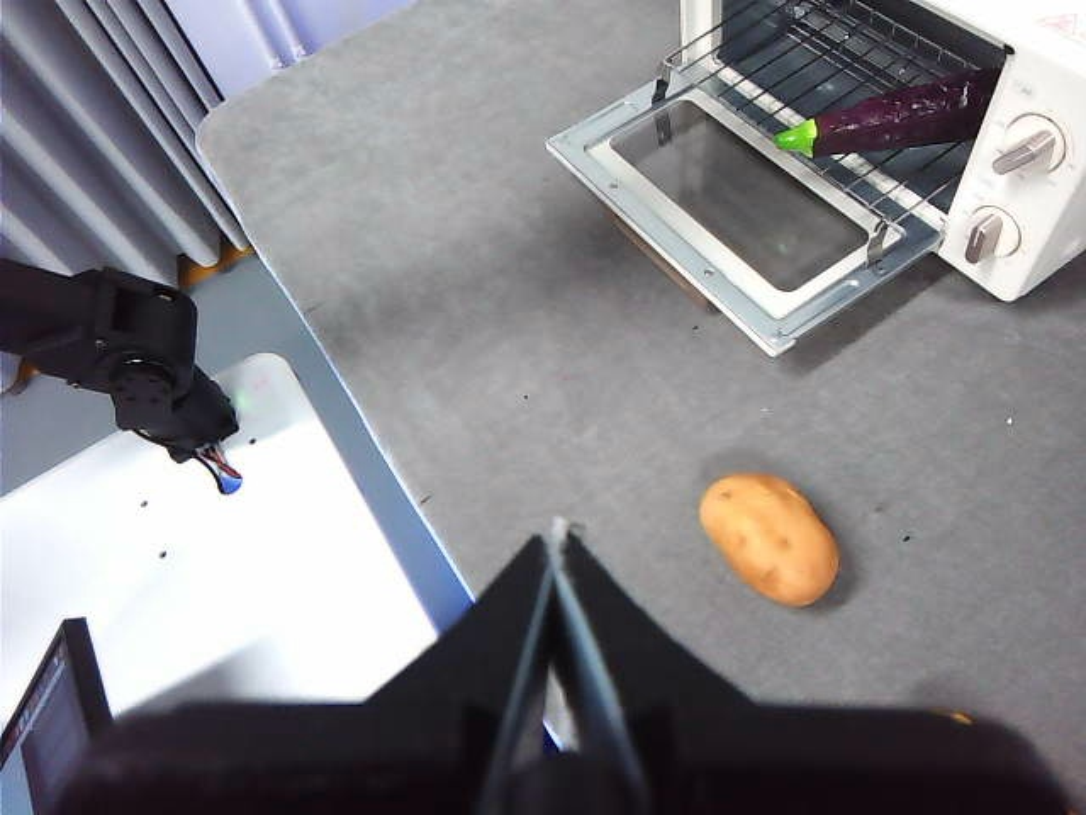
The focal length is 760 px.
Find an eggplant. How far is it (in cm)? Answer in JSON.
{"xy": [891, 116], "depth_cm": 52.7}
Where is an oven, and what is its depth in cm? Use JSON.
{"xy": [1018, 102], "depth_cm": 43.8}
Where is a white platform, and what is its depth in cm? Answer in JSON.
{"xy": [206, 579], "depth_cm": 54.7}
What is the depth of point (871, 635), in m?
0.47
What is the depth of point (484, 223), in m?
0.69
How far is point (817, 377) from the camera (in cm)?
56.2
